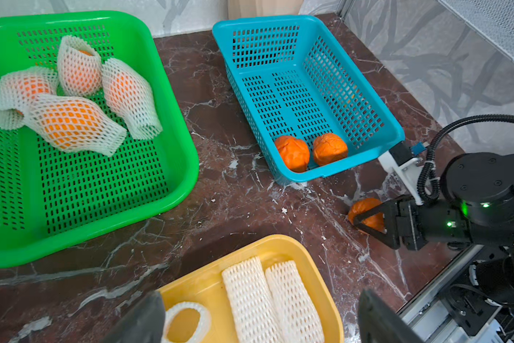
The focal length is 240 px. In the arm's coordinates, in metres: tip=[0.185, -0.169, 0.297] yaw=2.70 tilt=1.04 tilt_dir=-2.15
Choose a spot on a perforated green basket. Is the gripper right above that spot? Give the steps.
Perforated green basket: at (30, 198)
Where the gripper would land: (214, 319)
Offset right in the image ≈ -0.277 m
Offset up in the image ≈ 0.142 m
Image right, in the arm's axes = (cos(yaw), sin(yaw)) = (cos(2.70), sin(2.70)) = (-0.904, 0.427)
Image up, in the arm's axes = (-sin(yaw), cos(yaw)) = (-0.427, -0.904)
Move = offset right · image right + offset up · image up = -0.277 · (-0.904, 0.427) + 0.142 · (-0.427, -0.904) = (0.190, -0.247) m
Target = tip + move = (0.185, -0.169) + (0.190, -0.247) = (0.375, -0.416) m
Length of the move = √(0.190² + (-0.247)²) = 0.312 m
Lined up (within 0.02 m)? 0.312 ≥ 0.02, so no
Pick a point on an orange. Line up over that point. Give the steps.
Orange: at (293, 149)
Where the gripper would land: (214, 319)
Offset right in the image ≈ 0.106 m
Offset up in the image ≈ 0.232 m
Image right, in the arm's axes = (cos(yaw), sin(yaw)) = (cos(2.70), sin(2.70)) = (-0.904, 0.427)
Image up, in the arm's axes = (-sin(yaw), cos(yaw)) = (-0.427, -0.904)
Move = offset right · image right + offset up · image up = 0.106 · (-0.904, 0.427) + 0.232 · (-0.427, -0.904) = (-0.195, -0.164) m
Target = tip + move = (0.185, -0.169) + (-0.195, -0.164) = (-0.010, -0.333) m
Length of the move = √((-0.195)² + (-0.164)²) = 0.255 m
Lined up before the move (within 0.02 m)? 0.255 ≥ 0.02, so no
